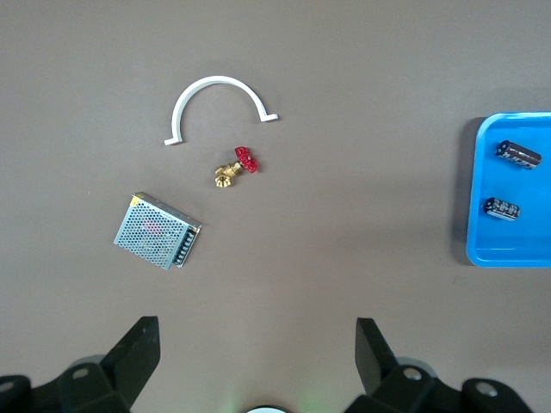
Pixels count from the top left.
**Question:** What is the current distance between the fingertips and the red valve? Answer in inches.
**Answer:** 16.6 inches

